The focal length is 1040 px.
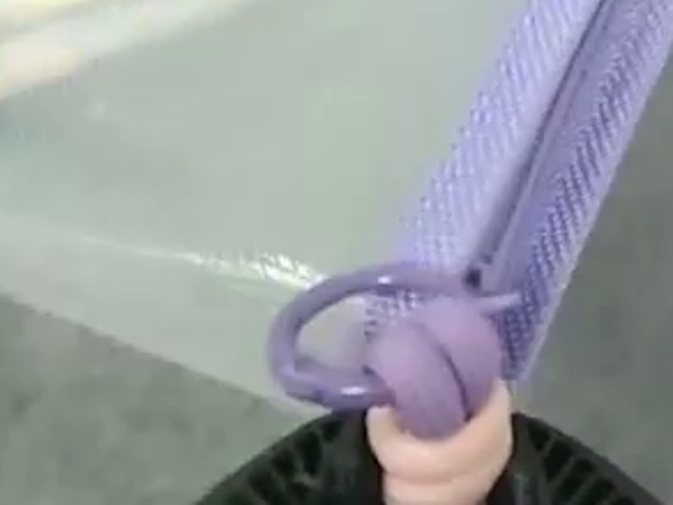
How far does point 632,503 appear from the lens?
0.102 meters

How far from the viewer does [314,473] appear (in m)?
0.114

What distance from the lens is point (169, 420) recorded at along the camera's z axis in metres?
0.259

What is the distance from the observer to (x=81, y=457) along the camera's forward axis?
25.5cm

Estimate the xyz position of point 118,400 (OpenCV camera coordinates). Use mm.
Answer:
(-50, 35, 259)

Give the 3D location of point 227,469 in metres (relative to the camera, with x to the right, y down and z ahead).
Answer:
(-0.025, 0.052, 0.257)

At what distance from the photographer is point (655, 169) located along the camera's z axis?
29.2cm

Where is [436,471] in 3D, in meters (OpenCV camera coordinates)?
(0.011, 0.024, 0.112)

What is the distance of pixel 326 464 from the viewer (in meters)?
0.114

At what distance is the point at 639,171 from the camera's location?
0.292 metres

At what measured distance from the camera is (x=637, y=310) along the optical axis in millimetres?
280

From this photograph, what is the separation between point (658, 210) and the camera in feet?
0.948
